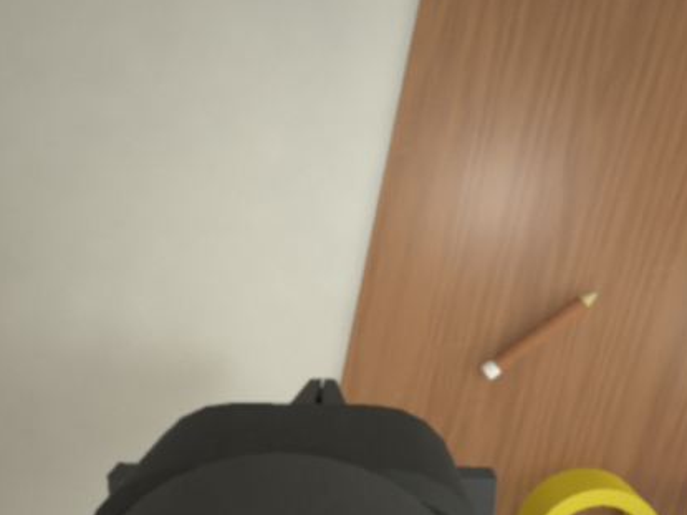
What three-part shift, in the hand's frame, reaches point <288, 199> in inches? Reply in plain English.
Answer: The end effector reaches point <288, 199> with its fingertips after moving 1.2 in to the left, 3.3 in up and 4.9 in forward.
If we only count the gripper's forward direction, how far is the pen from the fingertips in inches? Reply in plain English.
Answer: The forward offset of the pen from the gripper's fingertips along the gripper's pointing direction is 4.4 in.
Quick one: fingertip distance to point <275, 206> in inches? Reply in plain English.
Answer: Point <275, 206> is located 6.1 in from the end effector's fingertips.
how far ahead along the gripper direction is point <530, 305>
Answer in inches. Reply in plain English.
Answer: The axial distance from the jaws to point <530, 305> is 4.8 in.
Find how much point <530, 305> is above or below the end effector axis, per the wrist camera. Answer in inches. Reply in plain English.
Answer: In the tool frame, point <530, 305>'s up/down displacement from the approach line is 0.4 in up.
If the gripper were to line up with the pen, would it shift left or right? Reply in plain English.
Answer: To center on the pen, the arm must translate right.
